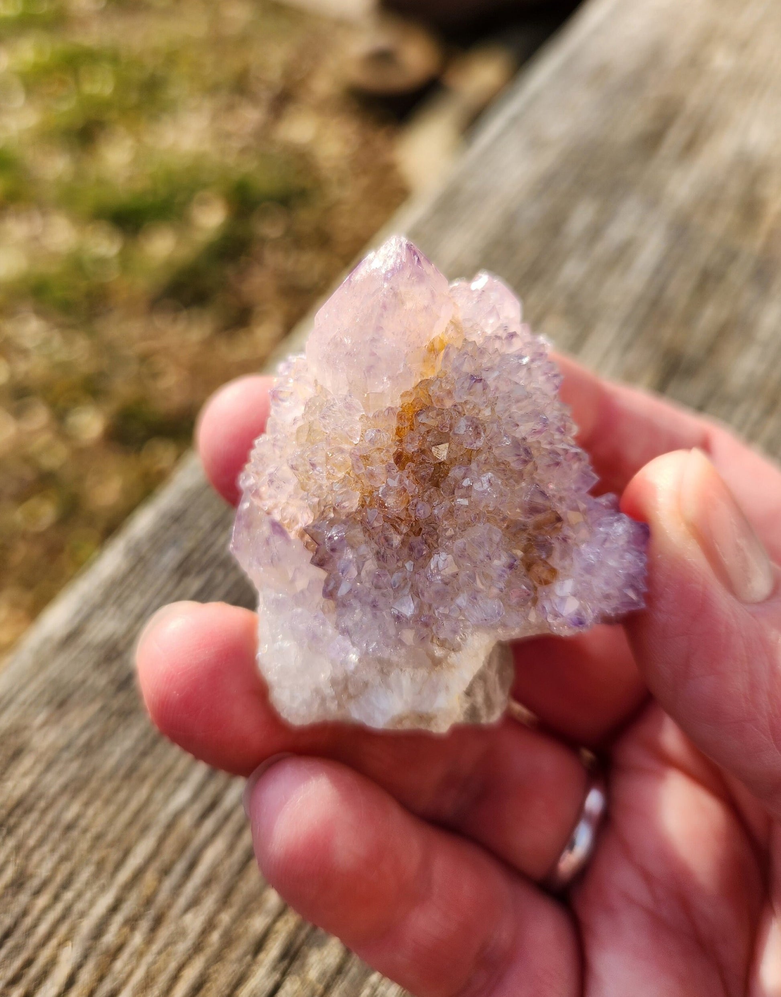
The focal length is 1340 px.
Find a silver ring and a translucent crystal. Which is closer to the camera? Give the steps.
Silver ring: pixel (580, 837), depth ≈ 19.2 cm
Translucent crystal: pixel (420, 505), depth ≈ 16.1 cm
Compare the depths: 16.1 < 19.2
Closer: translucent crystal
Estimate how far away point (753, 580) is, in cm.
16.4
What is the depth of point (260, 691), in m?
0.176
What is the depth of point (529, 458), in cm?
16.1
